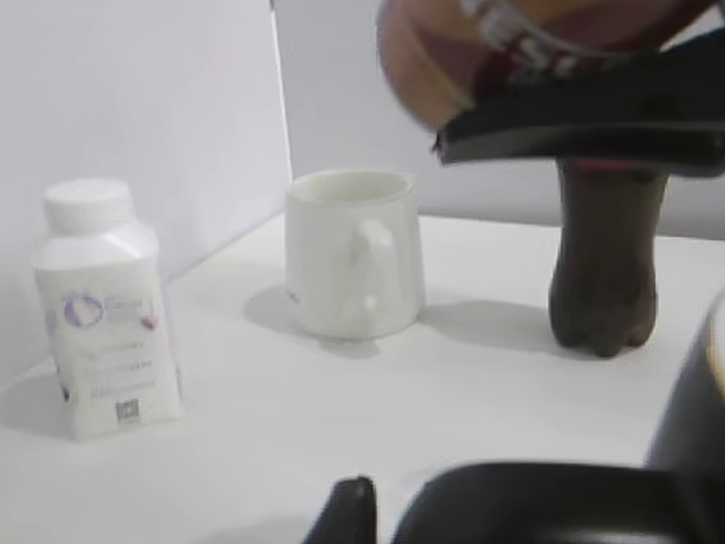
Estimate how far from the lens the white bottle is.
a. 112 millimetres b. 168 millimetres c. 251 millimetres d. 376 millimetres
Answer:
d
